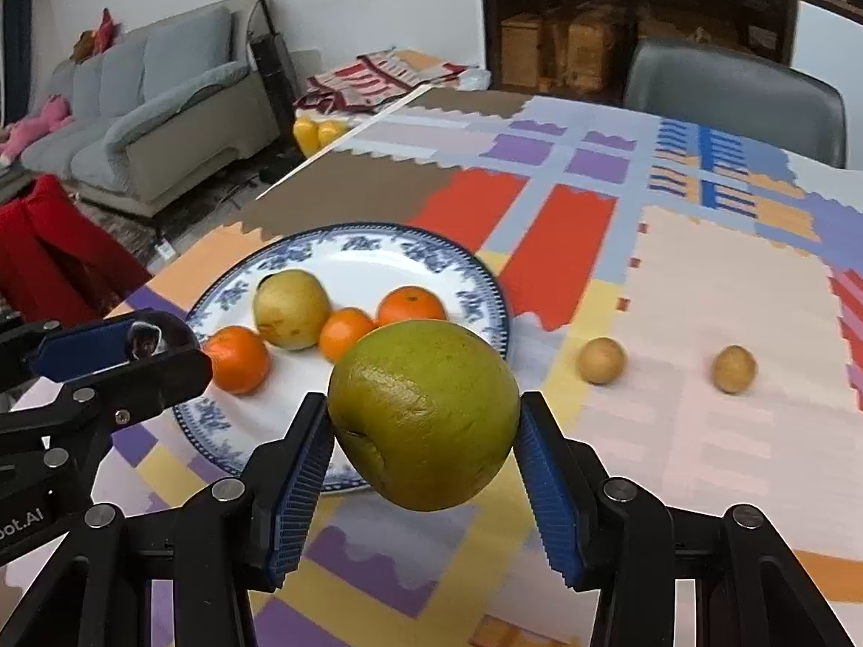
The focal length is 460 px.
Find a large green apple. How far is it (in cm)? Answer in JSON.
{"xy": [425, 413], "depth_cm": 9.1}
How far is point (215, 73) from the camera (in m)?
1.679
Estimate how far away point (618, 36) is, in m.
1.064
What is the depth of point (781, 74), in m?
0.465
